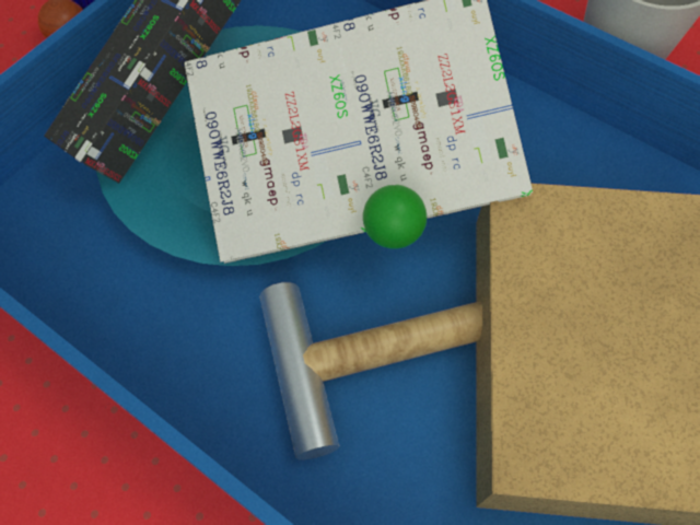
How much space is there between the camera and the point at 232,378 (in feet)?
1.423

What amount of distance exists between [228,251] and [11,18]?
342 millimetres

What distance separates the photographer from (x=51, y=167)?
51.3cm

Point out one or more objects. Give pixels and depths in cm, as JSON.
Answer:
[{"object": "ball", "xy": [394, 217], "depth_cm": 39.0}]

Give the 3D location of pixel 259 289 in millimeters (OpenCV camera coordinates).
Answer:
(-63, 19, 464)

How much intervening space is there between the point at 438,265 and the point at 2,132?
329 mm

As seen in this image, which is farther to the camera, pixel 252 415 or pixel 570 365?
pixel 252 415

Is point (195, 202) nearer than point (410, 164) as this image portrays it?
No

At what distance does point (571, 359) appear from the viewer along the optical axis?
38.1 centimetres

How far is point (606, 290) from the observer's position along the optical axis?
40.1cm

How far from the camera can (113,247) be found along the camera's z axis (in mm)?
480

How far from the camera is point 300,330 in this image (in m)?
0.423

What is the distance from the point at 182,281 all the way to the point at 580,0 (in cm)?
43.1

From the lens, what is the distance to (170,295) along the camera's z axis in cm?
46.2

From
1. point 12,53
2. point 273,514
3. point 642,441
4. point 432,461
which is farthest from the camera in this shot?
point 12,53

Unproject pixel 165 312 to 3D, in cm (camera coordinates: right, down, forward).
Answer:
(-12.7, 3.4, 45.6)

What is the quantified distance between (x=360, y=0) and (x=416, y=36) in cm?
18.2

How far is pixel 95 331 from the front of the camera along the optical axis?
450 millimetres
